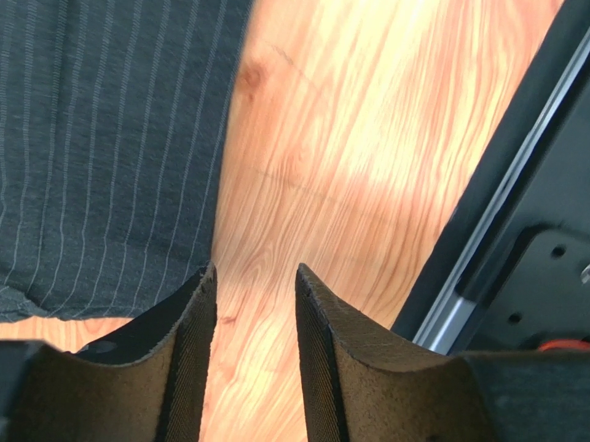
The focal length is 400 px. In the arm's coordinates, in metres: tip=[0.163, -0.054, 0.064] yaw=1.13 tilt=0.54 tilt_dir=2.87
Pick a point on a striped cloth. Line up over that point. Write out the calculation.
Striped cloth: pixel (43, 105)
Going straight down, the gripper lands at: (269, 220)
Error right in the picture ≈ -0.107 m
Error up in the picture ≈ 0.057 m
Picture right, in the arm's axes = (cos(yaw), sin(yaw)) = (cos(1.13), sin(1.13)) = (0.427, 0.904)
Picture up, in the arm's axes = (-sin(yaw), cos(yaw)) = (-0.904, 0.427)
Move = error right * picture right + error up * picture up = -0.107 * (0.427, 0.904) + 0.057 * (-0.904, 0.427) = (-0.097, -0.072) m
Goal = tip + move = (0.163, -0.054) + (-0.097, -0.072) = (0.066, -0.126) m
Distance to move = sqrt((-0.097)^2 + (-0.072)^2) = 0.121 m
Lined up to begin with (within 0.02 m)? 0.121 >= 0.02, so no
